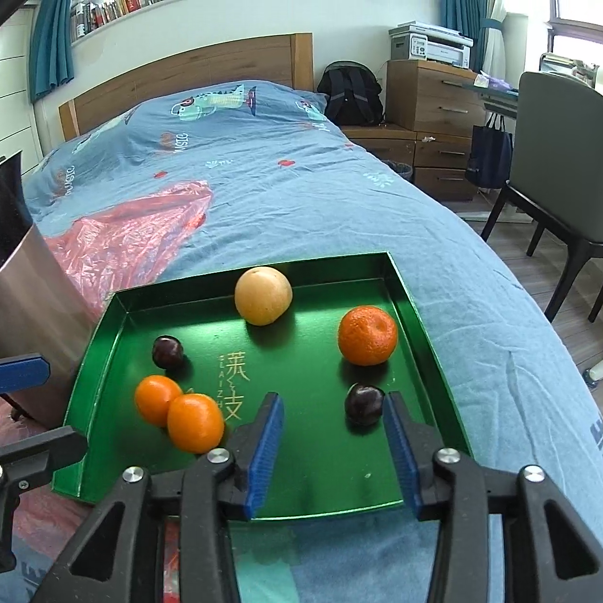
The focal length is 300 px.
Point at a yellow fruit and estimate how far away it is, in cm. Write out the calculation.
Pixel: (262, 289)
Endpoints: (241, 316), (282, 274)
Size in the image = √((282 − 241)² + (316 − 274)²) = 59 px
Real size ≈ 5.1 cm
Distance = focal length × real size ÷ size in the image = 300 × 5.1 ÷ 59 = 25.9 cm
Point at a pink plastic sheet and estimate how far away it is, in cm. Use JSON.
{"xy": [123, 246], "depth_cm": 35.8}
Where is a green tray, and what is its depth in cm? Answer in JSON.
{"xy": [329, 470], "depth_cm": 17.6}
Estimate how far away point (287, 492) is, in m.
0.165
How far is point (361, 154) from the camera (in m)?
0.699
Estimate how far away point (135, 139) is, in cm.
77.2
